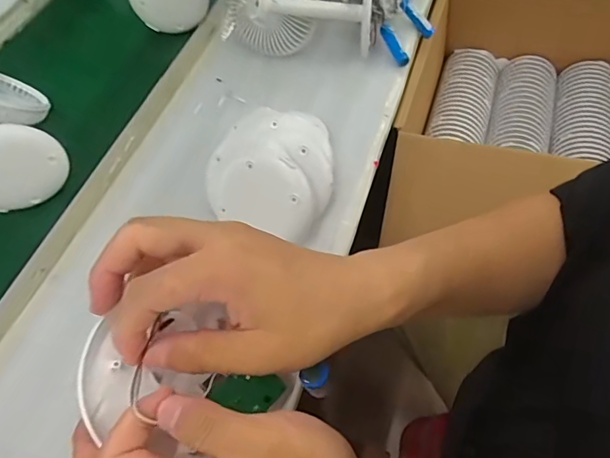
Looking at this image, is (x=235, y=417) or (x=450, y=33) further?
(x=450, y=33)

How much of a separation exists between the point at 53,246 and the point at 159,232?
0.392 m

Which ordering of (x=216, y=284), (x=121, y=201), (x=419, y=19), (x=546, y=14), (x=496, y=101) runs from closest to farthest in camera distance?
(x=216, y=284), (x=121, y=201), (x=419, y=19), (x=546, y=14), (x=496, y=101)

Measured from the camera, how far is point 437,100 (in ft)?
2.680

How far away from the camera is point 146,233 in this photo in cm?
24.2

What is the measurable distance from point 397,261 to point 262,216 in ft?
0.750

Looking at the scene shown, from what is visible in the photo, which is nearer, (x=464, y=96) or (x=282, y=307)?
(x=282, y=307)

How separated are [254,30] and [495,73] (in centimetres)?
48.0

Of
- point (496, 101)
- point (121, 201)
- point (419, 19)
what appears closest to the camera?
point (121, 201)

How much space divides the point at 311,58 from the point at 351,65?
5.9cm

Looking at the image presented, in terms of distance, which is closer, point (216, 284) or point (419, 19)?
point (216, 284)

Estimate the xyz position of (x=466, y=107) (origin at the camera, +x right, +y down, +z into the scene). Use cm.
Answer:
(30.5, -22.6, 80.7)

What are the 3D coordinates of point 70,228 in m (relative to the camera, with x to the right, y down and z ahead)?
(-0.264, -0.001, 0.582)

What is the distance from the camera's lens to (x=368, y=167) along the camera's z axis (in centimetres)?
56.6

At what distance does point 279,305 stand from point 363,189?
0.342m

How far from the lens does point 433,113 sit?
2.633 feet

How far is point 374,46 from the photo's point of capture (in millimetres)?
636

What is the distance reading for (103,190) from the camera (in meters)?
0.602

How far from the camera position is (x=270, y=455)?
210 mm

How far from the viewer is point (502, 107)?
811 mm

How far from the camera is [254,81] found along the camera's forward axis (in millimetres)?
667

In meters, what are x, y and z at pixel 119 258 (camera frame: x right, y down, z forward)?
(-0.089, 0.014, 0.246)
